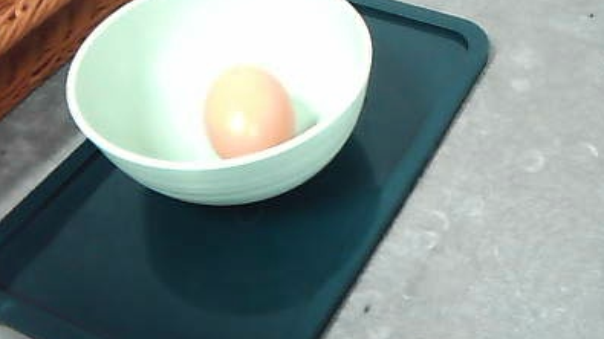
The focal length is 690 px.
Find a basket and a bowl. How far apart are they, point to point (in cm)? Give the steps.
Basket: pixel (8, 22), depth: about 33.0 cm
Bowl: pixel (144, 71), depth: about 32.9 cm
Offset in the image plane: about 6.9 cm
Depth offset = 33.0 - 32.9 = 0.1 cm
Total distance = sqrt(offset in the image plane^2 + depth offset^2) = sqrt(6.9^2 + 0.1^2) = 6.9 cm
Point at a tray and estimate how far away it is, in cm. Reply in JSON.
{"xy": [196, 304], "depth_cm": 29.8}
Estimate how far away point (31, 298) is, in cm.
30.3
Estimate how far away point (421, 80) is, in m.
0.38
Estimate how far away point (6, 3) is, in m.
0.42
